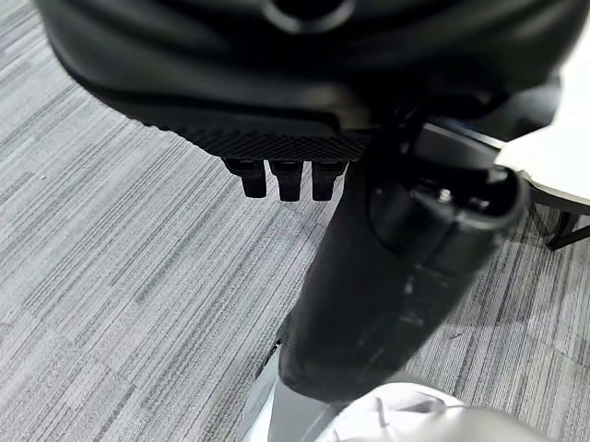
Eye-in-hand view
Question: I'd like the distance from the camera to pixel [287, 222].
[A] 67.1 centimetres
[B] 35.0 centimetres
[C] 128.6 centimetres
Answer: [A]

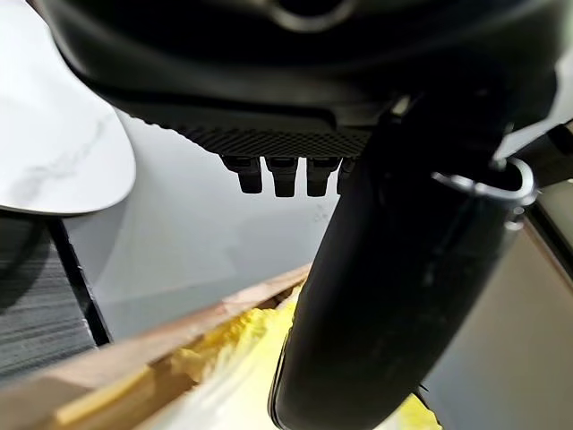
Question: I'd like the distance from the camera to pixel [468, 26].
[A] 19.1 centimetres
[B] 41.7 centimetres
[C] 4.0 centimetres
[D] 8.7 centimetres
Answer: [C]

